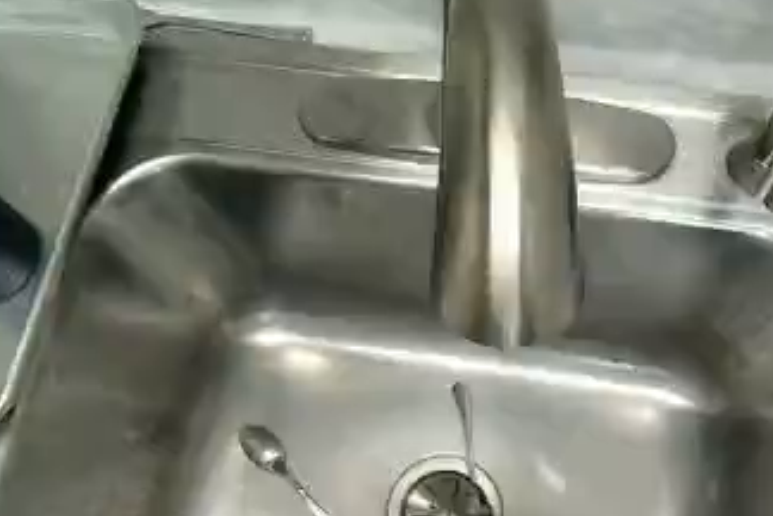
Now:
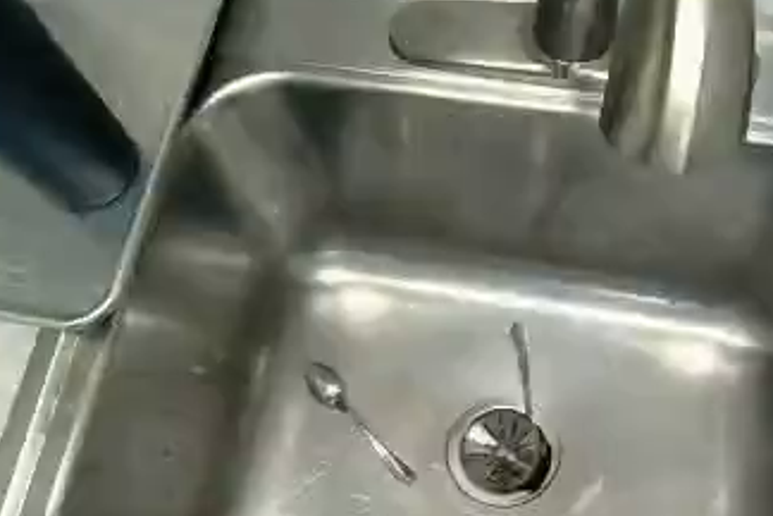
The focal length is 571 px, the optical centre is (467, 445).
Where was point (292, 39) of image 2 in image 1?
[200, 118]
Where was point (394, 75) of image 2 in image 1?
[304, 156]
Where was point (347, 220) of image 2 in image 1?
[280, 285]
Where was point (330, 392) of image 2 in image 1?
[266, 457]
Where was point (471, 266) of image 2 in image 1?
[409, 326]
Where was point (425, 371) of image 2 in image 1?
[366, 433]
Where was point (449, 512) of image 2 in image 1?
out of view
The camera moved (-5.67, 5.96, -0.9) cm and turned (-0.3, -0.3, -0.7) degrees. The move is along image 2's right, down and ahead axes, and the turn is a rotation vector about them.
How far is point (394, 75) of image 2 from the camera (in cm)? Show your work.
Same point in image 1: (304, 156)
Lens distortion: small
Without the rotation = (304, 156) rotated by (0.3, 0.3, 0.7) degrees = (310, 151)
Disparity in x = 310 - 394 = -84 px
Pixels from centre = 310 - 467 = -157 px
Depth = (focal length × move right - pixels from centre × move ahead) / disparity = (571 × (-5.67) - (-157) × (-0.9)) / (-84) = (-3237.57 - 141.3) / (-84) = -3378.87 / (-84) = 40.2 cm
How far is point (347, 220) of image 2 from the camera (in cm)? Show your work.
Same point in image 1: (280, 285)
Lens distortion: small
Without the rotation = (280, 285) rotated by (0.3, 0.3, 0.7) degrees = (285, 280)
Disparity in x = 285 - 347 = -62 px
Pixels from centre = 285 - 467 = -182 px
Depth = (focal length × move right - pixels from centre × move ahead) / disparity = (571 × (-5.67) - (-182) × (-0.9)) / (-62) = (-3237.57 - 163.8) / (-62) = -3401.37 / (-62) = 54.9 cm
